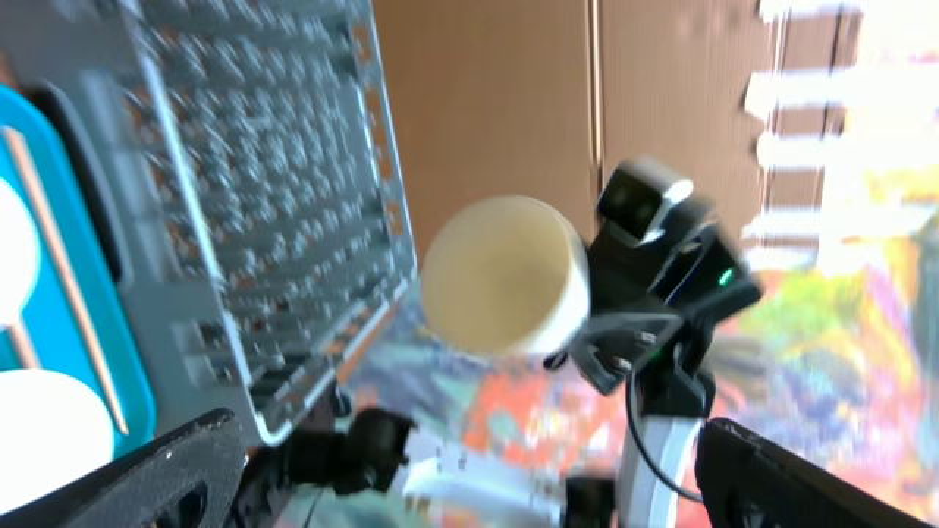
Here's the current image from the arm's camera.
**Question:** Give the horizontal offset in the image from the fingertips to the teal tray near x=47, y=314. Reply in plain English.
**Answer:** 300 mm left, more or less.

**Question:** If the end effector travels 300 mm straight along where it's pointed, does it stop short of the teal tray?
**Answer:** No

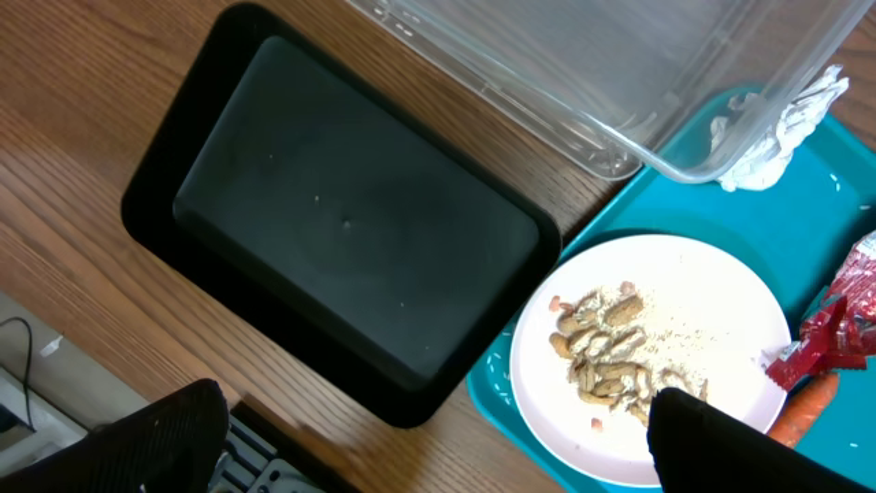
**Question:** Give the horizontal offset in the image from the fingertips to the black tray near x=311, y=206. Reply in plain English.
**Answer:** 97 mm left, more or less.

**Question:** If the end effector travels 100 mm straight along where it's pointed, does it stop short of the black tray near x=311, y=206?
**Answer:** Yes

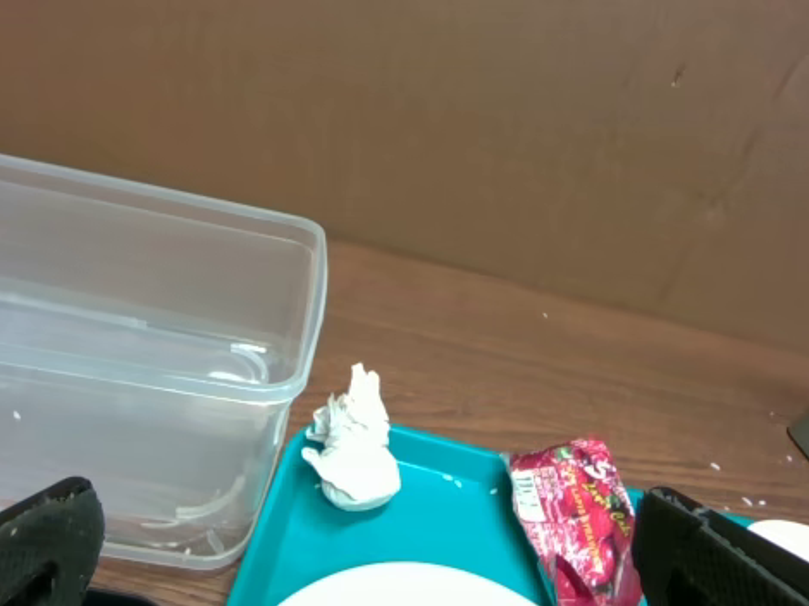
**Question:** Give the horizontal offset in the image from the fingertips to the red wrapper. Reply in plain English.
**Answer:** 114 mm right, more or less.

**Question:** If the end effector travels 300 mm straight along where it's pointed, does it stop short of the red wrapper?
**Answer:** No

